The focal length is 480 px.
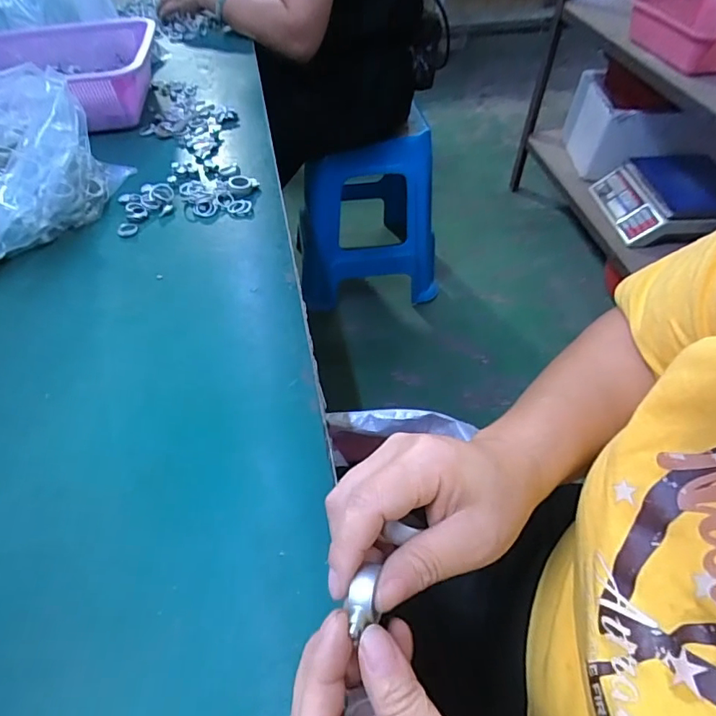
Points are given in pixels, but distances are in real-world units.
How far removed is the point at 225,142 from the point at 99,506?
1.614 feet

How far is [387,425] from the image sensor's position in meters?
0.64

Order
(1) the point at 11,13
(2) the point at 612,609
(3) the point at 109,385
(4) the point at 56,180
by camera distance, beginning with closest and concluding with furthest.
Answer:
(2) the point at 612,609
(3) the point at 109,385
(4) the point at 56,180
(1) the point at 11,13

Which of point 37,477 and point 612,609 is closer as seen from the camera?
point 612,609

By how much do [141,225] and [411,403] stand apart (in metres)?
0.87

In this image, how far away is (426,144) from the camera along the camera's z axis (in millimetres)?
1152

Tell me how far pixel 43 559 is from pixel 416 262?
3.922ft

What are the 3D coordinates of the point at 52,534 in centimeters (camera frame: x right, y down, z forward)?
(-19.1, 11.0, 28.3)

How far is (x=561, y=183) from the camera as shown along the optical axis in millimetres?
1424

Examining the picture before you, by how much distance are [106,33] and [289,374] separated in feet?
2.28

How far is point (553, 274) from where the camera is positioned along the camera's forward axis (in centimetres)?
143.4

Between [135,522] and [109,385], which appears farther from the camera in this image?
[109,385]

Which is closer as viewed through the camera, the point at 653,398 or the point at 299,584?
the point at 653,398

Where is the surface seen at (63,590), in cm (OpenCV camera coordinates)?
(-17.1, 13.5, 26.3)

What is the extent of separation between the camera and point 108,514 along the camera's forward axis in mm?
293

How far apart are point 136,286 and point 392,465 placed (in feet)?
1.08

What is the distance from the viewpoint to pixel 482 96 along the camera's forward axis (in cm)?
199.0

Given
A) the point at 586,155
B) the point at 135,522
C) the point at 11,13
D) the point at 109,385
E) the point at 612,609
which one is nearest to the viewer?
the point at 612,609

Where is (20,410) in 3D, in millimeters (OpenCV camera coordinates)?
(-257, 40, 343)

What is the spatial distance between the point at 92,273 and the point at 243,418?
0.24m

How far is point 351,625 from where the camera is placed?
0.20 m

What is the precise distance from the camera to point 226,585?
270 mm

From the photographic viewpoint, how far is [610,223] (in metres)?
1.33
